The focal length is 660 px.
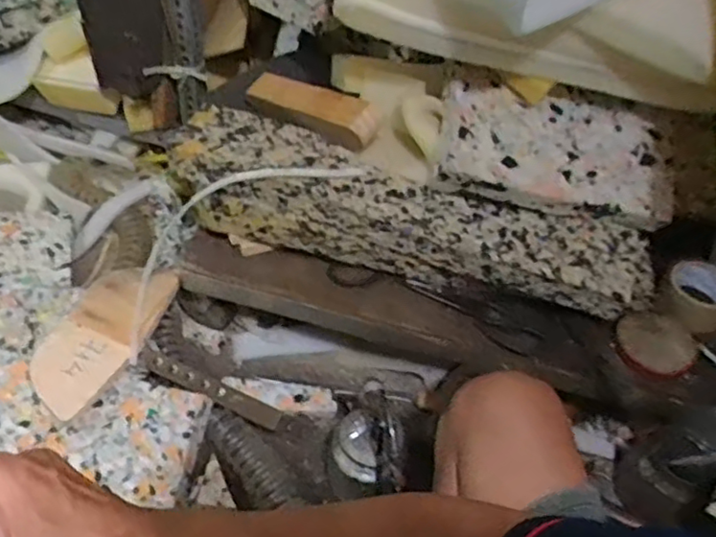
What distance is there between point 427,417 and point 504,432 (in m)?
0.434

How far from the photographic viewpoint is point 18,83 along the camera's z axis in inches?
48.55

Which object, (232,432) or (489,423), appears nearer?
(489,423)

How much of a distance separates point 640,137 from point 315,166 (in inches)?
17.88

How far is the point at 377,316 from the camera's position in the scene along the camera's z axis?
941 millimetres

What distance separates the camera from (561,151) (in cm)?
88.6

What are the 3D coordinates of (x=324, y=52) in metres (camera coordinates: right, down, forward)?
(-0.055, -0.352, 1.067)

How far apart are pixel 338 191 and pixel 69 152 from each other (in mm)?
704

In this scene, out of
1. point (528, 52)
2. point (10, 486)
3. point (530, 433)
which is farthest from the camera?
point (528, 52)

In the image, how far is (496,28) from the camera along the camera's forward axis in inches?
32.19

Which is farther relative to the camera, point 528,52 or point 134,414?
point 134,414

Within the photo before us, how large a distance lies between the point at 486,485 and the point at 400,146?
48.2cm

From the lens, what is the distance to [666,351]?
34.81 inches

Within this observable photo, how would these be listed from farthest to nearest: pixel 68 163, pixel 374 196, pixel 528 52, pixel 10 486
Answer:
1. pixel 68 163
2. pixel 374 196
3. pixel 528 52
4. pixel 10 486

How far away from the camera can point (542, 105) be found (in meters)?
0.891

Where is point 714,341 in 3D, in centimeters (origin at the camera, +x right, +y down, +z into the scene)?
(53.2, 10.9, 97.9)

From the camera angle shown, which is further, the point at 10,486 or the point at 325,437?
the point at 325,437

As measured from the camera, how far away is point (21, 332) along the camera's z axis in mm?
1012

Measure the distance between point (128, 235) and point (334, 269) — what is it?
442 millimetres

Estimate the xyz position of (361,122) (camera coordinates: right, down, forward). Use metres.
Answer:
(0.005, -0.190, 0.855)

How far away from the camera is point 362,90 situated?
94.3cm

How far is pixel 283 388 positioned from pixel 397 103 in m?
0.457

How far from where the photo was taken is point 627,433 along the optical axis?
102.8 centimetres
